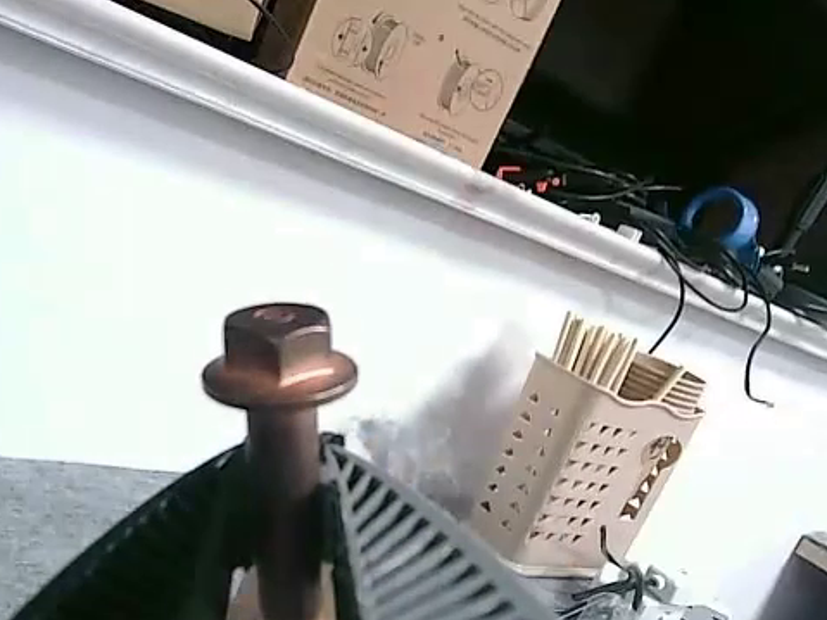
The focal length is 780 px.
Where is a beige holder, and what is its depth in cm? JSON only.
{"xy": [587, 458], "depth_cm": 59.3}
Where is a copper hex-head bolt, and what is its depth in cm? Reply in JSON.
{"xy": [280, 370], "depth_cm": 11.0}
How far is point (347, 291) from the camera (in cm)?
56.6
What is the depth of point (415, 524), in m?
0.102
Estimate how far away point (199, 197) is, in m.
0.481
